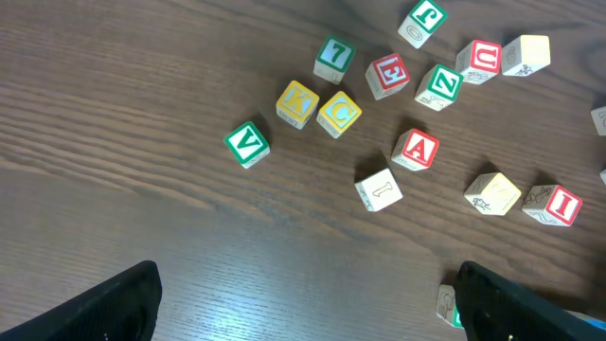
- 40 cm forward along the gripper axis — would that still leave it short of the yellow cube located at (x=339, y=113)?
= Nope
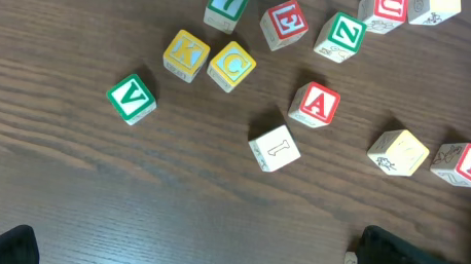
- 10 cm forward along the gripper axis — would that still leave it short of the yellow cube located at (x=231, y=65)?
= Yep
